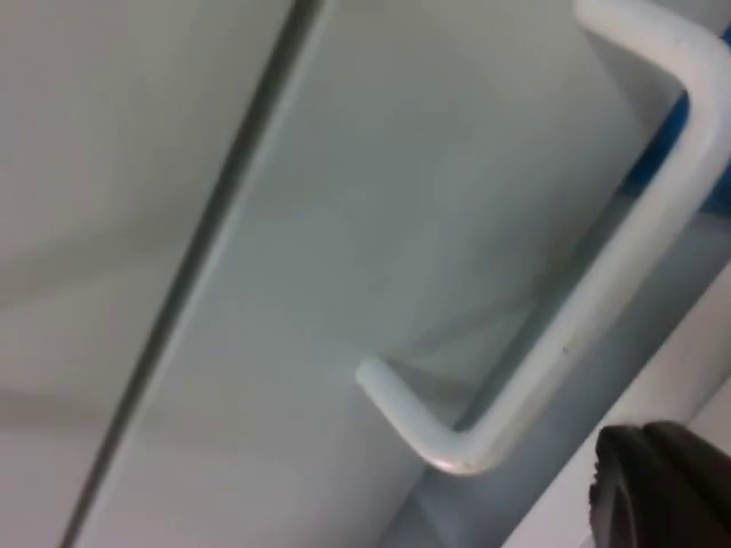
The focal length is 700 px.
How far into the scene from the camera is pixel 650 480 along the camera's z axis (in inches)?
3.85

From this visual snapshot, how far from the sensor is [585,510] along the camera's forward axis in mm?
211

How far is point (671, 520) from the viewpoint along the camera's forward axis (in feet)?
0.286

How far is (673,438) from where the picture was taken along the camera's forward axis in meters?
0.113

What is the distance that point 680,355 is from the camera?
19.4 centimetres

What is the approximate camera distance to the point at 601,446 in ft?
0.382

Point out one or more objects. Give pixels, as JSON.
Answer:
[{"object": "white bar handle", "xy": [570, 330]}]

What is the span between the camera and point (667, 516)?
0.289 ft

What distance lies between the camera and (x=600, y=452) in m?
0.117

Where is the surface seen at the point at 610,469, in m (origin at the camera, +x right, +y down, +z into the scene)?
(0.038, 0.029, 0.110)
